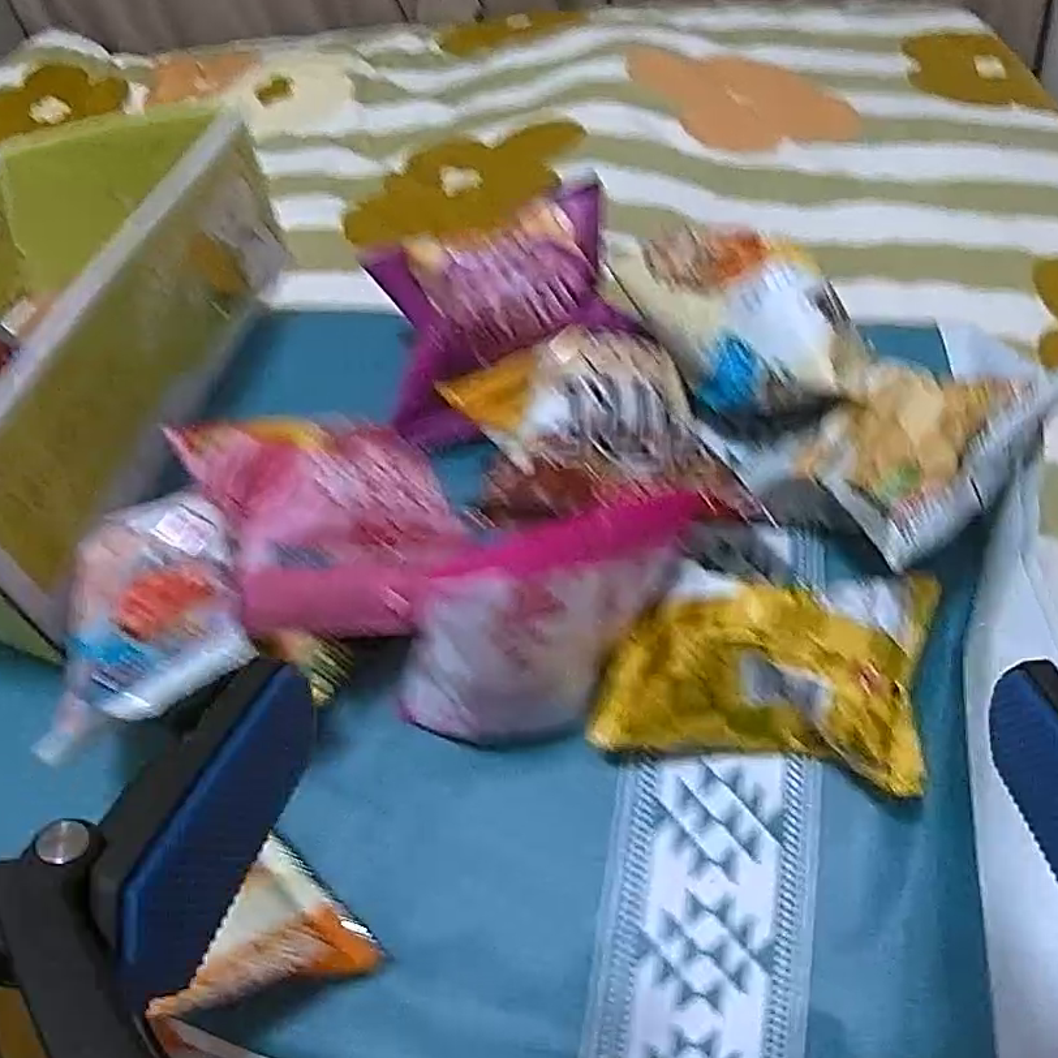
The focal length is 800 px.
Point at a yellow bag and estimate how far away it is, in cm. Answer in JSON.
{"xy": [764, 661], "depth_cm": 25.0}
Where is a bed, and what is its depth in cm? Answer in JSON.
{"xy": [775, 127], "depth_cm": 90.9}
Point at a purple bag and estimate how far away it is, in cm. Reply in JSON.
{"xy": [502, 282], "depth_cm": 34.6}
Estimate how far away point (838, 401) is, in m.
0.307
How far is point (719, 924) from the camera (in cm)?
23.2
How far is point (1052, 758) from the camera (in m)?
0.088
